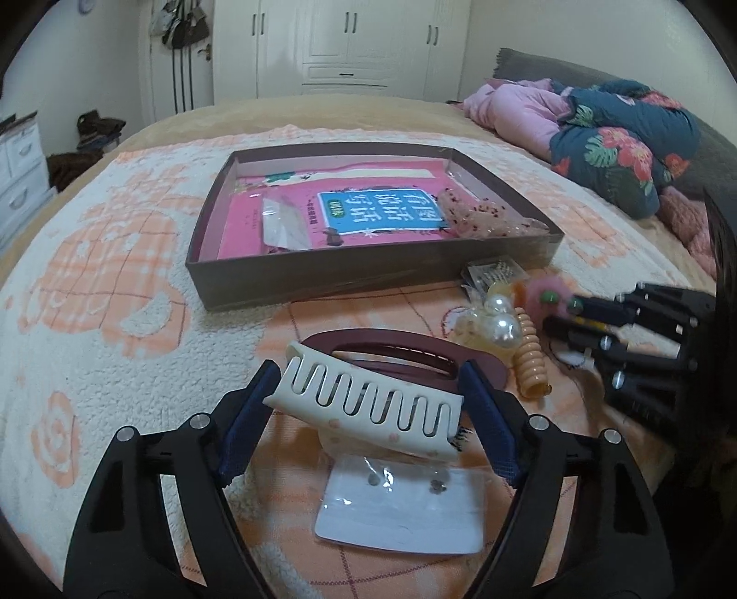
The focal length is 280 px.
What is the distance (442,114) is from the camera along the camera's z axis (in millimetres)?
1066

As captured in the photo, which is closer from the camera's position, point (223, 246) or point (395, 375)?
point (395, 375)

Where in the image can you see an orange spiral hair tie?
(532, 360)

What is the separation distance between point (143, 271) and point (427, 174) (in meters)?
0.35

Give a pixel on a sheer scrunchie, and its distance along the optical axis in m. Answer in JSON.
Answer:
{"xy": [484, 217], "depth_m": 0.214}

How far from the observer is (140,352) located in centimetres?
12.9

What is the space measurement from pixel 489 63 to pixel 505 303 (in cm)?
285.2

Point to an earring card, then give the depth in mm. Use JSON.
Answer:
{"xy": [401, 507], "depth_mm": 85}

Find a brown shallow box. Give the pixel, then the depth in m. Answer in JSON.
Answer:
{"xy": [369, 277], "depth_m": 0.181}

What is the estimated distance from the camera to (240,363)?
5.42 inches

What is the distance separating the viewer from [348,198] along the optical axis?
276 mm

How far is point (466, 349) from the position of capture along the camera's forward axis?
0.436 feet

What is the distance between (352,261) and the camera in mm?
168

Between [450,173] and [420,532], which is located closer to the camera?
[420,532]

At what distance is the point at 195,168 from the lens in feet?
1.12

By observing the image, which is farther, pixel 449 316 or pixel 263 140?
pixel 263 140

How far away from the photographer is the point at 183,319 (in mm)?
156

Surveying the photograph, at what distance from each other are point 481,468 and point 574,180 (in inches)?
29.60

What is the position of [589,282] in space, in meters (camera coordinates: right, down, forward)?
(0.222, -0.011, 0.222)

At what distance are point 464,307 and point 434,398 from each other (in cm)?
10.3

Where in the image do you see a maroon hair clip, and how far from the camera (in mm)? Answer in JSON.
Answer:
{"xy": [406, 357], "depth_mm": 129}

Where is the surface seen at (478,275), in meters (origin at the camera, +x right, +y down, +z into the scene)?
(0.077, -0.012, 0.187)

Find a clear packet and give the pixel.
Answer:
(283, 226)
